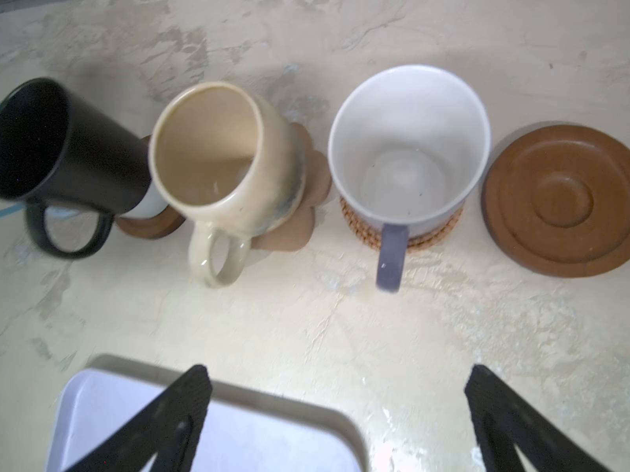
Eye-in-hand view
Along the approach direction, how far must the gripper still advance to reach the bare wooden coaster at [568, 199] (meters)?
Roughly 0.127 m.
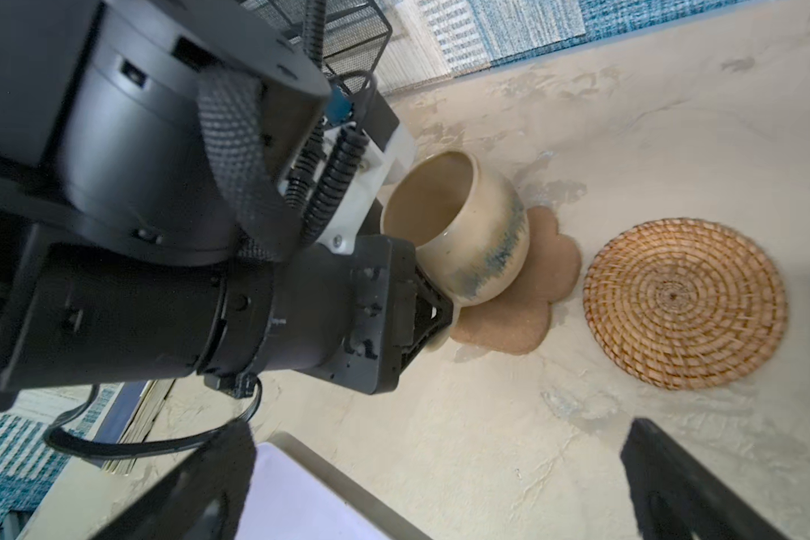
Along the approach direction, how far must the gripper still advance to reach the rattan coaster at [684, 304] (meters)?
Roughly 0.124 m.
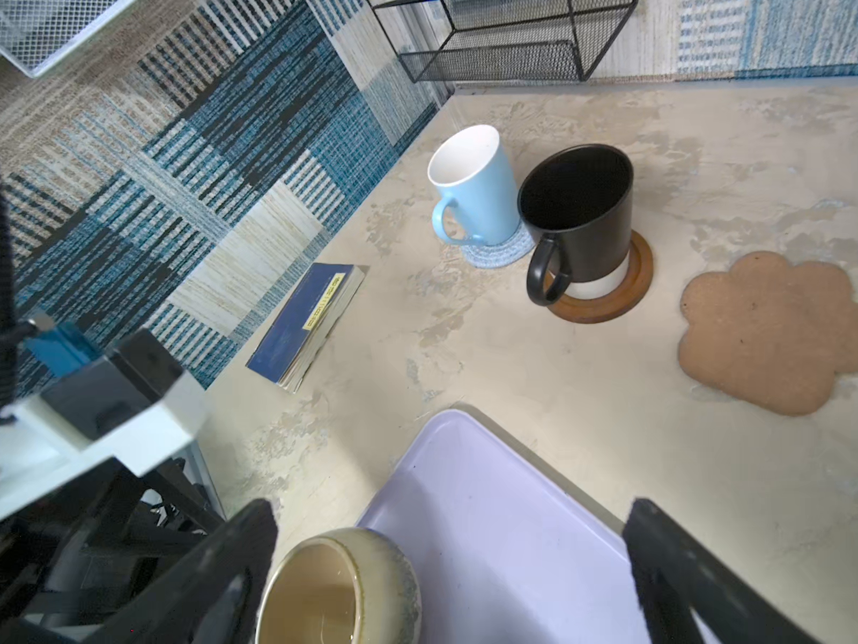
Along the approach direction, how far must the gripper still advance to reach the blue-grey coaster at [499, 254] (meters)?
Roughly 0.352 m.
